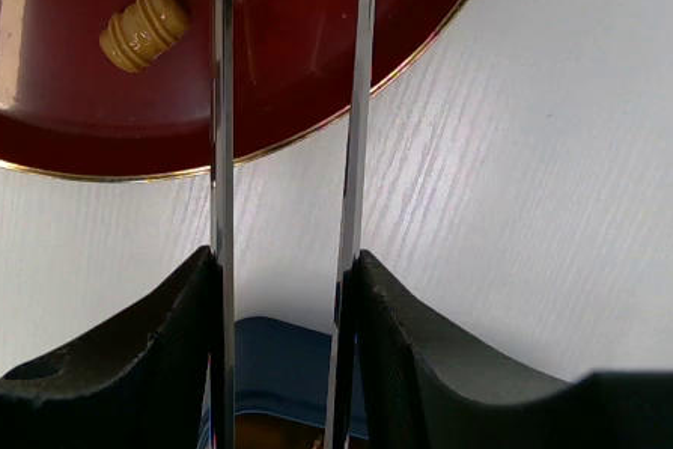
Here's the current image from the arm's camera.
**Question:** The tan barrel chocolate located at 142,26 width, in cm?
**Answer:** The tan barrel chocolate located at 142,26: about 2.0 cm.

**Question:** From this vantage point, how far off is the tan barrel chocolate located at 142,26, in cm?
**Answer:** Somewhere near 20.7 cm.

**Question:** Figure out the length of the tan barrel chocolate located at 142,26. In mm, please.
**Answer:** I'd guess 32 mm.

